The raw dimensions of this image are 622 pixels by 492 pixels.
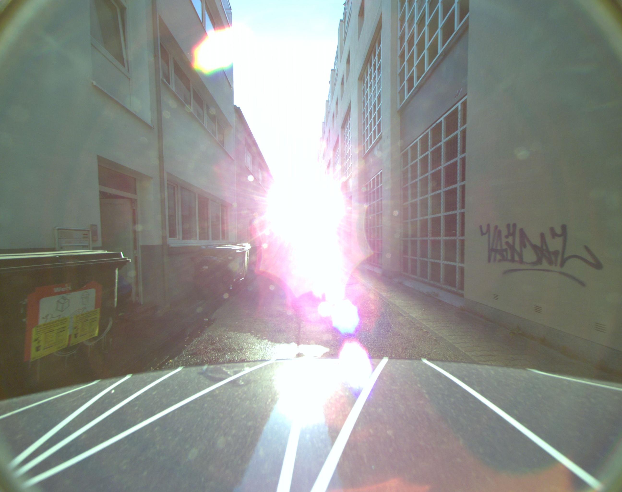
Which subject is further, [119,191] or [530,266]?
[119,191]

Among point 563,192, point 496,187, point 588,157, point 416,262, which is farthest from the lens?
point 416,262

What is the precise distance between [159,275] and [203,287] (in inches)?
38.6

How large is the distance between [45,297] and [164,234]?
3070mm

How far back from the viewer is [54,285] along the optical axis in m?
1.91

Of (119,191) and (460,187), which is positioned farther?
(460,187)

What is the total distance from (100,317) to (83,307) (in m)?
0.22

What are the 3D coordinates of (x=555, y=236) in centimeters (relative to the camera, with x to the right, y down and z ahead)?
(303, -15, 272)

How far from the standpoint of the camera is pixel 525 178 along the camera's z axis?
3.04 meters

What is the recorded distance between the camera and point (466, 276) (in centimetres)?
419

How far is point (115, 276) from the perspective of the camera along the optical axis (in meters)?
2.50

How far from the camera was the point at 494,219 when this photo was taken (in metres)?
3.56

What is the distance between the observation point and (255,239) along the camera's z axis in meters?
13.9

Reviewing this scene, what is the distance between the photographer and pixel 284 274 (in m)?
10.9

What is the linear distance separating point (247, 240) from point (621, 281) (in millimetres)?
11248

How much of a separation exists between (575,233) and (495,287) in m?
1.31

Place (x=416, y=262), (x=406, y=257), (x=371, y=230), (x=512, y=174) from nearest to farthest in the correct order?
(x=512, y=174) → (x=416, y=262) → (x=406, y=257) → (x=371, y=230)

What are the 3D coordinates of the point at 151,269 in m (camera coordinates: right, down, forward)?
(-3.18, 0.42, 4.31)

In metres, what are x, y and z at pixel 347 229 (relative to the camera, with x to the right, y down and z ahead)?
(3.46, -1.88, 21.69)

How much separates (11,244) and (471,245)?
6356mm

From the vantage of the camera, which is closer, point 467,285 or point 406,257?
point 467,285

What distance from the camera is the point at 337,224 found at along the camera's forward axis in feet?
88.3

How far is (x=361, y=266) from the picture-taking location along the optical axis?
12.3m
